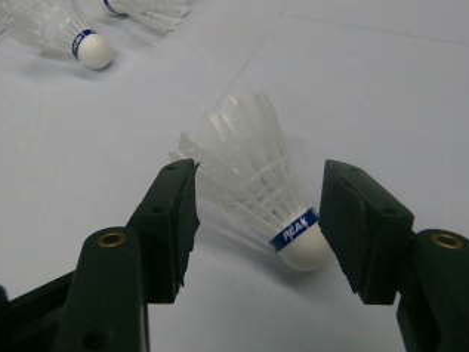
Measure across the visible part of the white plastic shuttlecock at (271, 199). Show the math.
Physical span ≈ 8.2 cm
Endpoints: (209, 113), (320, 267)
Span in the image = √((320 - 209)² + (267 - 113)²) = 190 px
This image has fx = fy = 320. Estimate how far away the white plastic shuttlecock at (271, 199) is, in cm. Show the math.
Depth = focal length × physical span / span in the image = 320 × 8.2 / 190 = 13.8 cm
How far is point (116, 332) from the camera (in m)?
0.05
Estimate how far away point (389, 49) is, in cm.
22.4
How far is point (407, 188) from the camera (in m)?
0.17
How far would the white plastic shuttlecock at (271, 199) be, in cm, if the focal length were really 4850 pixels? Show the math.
Depth = focal length × physical span / span in the image = 4850 × 8.2 / 190 = 209.3 cm
